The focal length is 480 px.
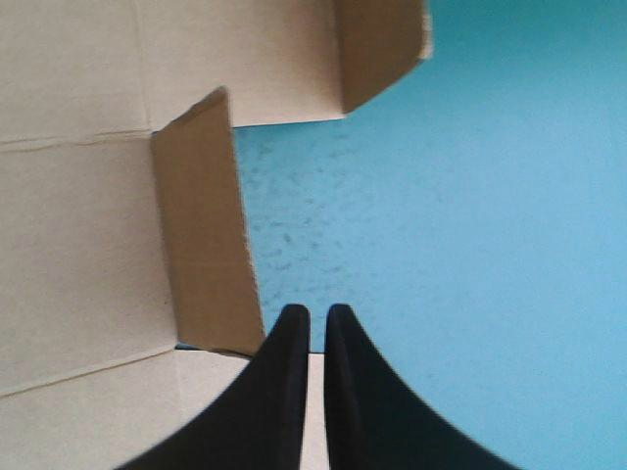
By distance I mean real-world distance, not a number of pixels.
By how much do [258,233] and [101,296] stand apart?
0.08 m

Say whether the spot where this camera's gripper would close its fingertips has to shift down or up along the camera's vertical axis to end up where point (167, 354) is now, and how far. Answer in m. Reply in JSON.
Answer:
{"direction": "down", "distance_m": 0.034}

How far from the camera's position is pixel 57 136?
0.685 feet

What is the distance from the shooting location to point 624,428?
0.35m

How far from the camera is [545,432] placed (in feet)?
1.05

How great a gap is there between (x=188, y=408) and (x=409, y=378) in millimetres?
124

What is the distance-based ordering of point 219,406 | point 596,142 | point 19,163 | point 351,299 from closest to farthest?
point 219,406 < point 19,163 < point 351,299 < point 596,142

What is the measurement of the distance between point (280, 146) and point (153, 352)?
0.12 metres

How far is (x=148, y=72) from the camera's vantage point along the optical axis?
22.4 centimetres

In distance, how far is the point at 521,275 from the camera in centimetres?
31.6

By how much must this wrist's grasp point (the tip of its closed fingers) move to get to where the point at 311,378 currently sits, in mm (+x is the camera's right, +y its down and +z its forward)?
(-2, 56, 134)

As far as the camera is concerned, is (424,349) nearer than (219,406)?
No

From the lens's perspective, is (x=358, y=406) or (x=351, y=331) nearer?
(x=358, y=406)

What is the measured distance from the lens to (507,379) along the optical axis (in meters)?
0.31

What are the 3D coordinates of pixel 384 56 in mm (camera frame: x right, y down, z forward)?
(35, -76, 235)

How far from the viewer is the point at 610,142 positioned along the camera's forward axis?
35.1cm

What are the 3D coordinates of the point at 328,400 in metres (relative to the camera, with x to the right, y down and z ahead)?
(0.004, 0.041, 0.105)

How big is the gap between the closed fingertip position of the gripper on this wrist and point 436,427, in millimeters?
55

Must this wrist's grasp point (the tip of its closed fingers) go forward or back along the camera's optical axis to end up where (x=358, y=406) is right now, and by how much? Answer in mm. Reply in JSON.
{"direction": "back", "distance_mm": 47}

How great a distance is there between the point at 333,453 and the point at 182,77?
0.19 m

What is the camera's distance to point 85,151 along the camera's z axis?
0.700ft

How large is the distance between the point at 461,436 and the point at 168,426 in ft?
0.63

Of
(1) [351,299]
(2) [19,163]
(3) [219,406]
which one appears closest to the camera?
(3) [219,406]

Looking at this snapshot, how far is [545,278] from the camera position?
1.064 ft

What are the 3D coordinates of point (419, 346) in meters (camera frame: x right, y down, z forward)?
(0.063, 0.078, 0.284)

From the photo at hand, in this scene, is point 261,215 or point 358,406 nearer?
point 358,406

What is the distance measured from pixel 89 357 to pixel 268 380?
162 mm
